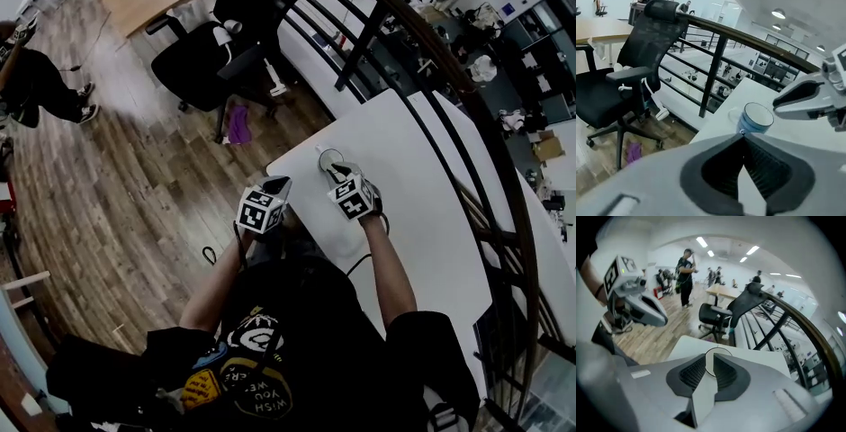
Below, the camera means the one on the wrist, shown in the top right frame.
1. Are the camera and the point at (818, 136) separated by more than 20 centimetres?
Yes
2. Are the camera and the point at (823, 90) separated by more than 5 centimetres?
Yes
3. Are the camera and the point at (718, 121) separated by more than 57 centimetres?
No
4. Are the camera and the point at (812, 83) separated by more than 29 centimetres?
No
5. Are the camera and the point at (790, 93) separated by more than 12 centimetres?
Yes
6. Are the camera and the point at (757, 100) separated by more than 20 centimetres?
Yes
